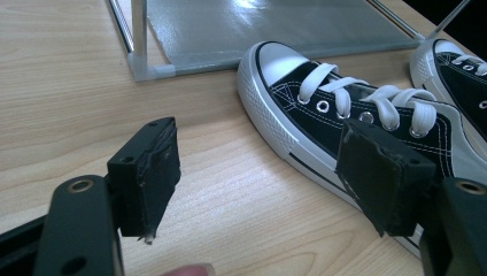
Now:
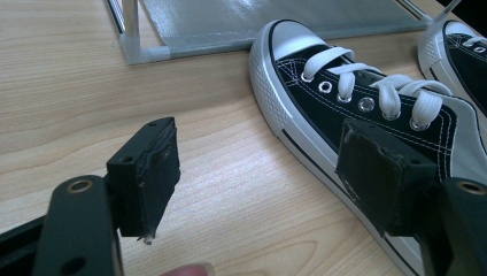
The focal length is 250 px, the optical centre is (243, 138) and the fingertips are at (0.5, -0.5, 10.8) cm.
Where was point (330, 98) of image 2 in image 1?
[330, 116]
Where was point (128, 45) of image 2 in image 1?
[135, 63]
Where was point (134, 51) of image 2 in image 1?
[142, 69]
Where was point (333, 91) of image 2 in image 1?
[332, 109]
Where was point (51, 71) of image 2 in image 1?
[63, 88]
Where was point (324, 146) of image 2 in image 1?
[326, 157]
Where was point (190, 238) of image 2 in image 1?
[193, 249]
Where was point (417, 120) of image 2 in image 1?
[417, 128]
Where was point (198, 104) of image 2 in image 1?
[201, 119]
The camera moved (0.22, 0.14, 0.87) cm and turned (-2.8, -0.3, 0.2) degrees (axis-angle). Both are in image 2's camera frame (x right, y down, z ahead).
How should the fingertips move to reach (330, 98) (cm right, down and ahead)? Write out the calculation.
Match in image 1: (330, 116)
Lens distortion: small
With the camera's turn undone = (330, 116) rotated by (2.8, 0.3, -0.2) degrees = (332, 103)
Parallax in y = 103 − 98 = 5 px, too small to triangulate
Depth by eye ≈ 19.5 cm
Right of the camera = (x − centre x) × depth ÷ focal length = (330 − 243) × 19.5 ÷ 250 = 6.8 cm
Down from the camera = (y − centre y) × depth ÷ focal length = (98 − 138) × 19.5 ÷ 250 = -3.1 cm
Offset = (right, down, depth) − fingertips = (6.8, -3.1, 19.5) − (0.5, -0.5, 10.8) = (6.3, -2.6, 8.7) cm
Is that point where the fingertips would close? no
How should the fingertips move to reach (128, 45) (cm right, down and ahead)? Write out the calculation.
Match in image 1: (135, 63)
Lens distortion: small
With the camera's turn undone = (135, 63) rotated by (2.8, 0.3, -0.2) degrees = (135, 50)
Parallax in x = 135 − 128 = 7 px, too small to triangulate
Depth by eye ≈ 19.2 cm
Right of the camera ≈ -9.0 cm
Down from the camera ≈ -7.2 cm
Offset = (right, down, depth) − fingertips = (-9.0, -7.2, 19.2) − (0.5, -0.5, 10.8) = (-9.5, -6.7, 8.4) cm
Is that point where the fingertips would close? no
